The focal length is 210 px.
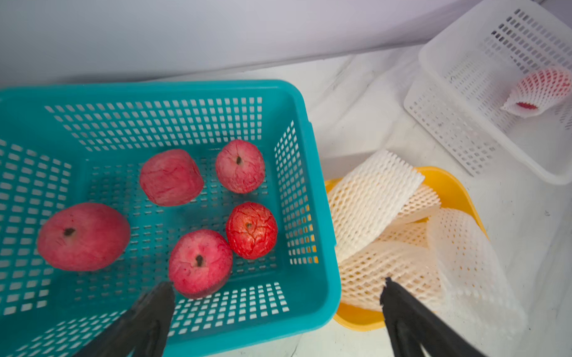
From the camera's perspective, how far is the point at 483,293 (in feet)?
0.622

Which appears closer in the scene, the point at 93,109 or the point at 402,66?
the point at 93,109

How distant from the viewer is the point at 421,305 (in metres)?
0.081

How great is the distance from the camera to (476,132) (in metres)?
0.328

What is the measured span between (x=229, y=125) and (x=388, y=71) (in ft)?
1.201

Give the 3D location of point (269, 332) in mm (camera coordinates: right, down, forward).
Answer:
(-15, 125, 184)

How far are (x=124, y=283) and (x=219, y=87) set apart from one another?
26.1 cm

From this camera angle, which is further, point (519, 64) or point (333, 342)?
point (519, 64)

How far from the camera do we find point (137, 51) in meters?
0.336

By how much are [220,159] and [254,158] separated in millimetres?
43

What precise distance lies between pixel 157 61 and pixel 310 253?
15.37 inches

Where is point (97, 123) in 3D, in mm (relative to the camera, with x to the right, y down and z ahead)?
(-240, -66, 261)

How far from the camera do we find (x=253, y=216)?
25.1 centimetres

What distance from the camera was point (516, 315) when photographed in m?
0.184

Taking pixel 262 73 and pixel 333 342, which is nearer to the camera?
pixel 333 342

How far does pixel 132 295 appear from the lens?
0.261m

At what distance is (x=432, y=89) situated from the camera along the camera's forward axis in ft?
1.128
